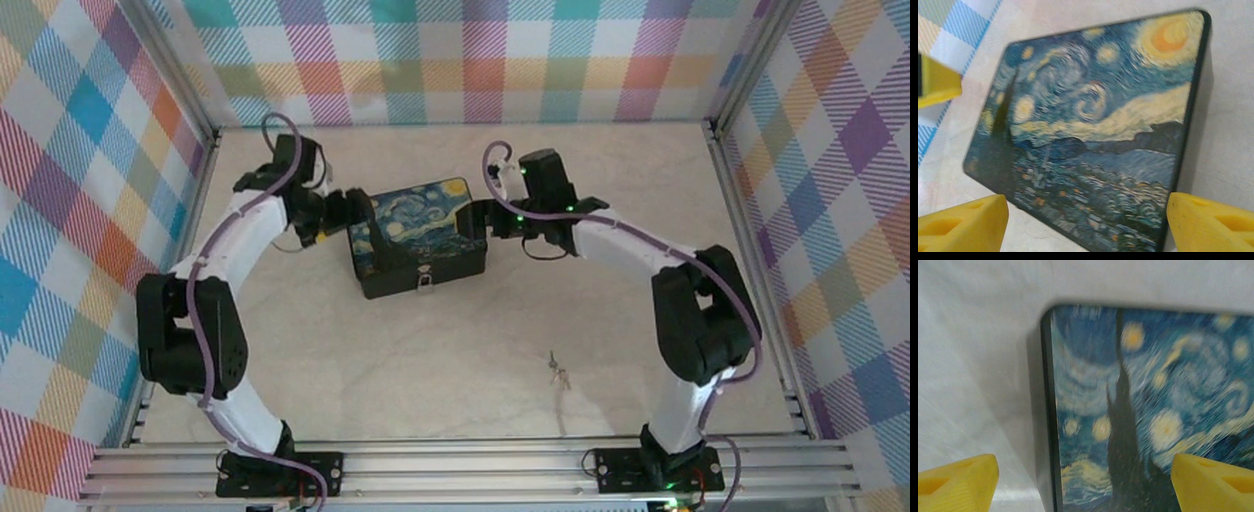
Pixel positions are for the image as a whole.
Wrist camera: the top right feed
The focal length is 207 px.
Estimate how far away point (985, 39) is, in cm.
53.3
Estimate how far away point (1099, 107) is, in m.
0.162
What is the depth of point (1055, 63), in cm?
20.5
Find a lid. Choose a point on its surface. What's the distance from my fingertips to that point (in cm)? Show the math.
Where the fingertips would meet: at (1086, 204), depth: about 9.3 cm
Lid: at (1091, 131), depth: about 16.0 cm
Ahead = object depth - fingertip depth = 16.0 - 9.3 = 6.7 cm
Right of the fingertips: about 0.5 cm
Down from the fingertips: about -3.1 cm
Straight-line distance = sqrt(ahead^2 + right^2 + down^2) = sqrt(6.7^2 + 0.5^2 + (-3.1)^2) = 7.4 cm
